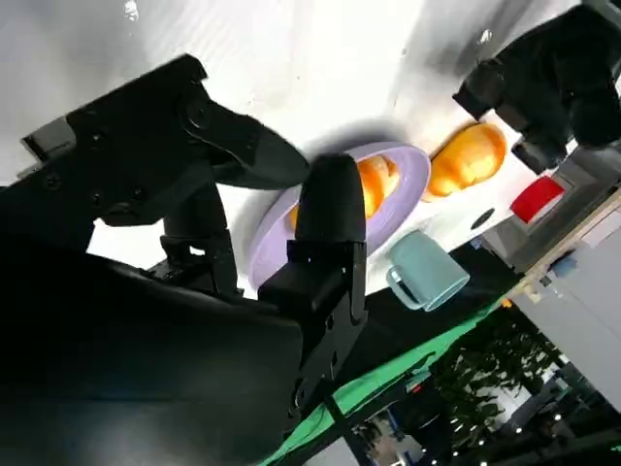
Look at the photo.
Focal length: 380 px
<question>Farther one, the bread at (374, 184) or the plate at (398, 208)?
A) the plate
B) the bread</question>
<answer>A</answer>
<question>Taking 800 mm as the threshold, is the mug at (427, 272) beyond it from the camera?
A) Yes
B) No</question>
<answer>B</answer>
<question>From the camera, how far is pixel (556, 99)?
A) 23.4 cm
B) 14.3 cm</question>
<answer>A</answer>
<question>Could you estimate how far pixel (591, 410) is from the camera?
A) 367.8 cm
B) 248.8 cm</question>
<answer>A</answer>
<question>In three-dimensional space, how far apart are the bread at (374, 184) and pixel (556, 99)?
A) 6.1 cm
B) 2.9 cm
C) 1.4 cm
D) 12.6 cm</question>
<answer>D</answer>
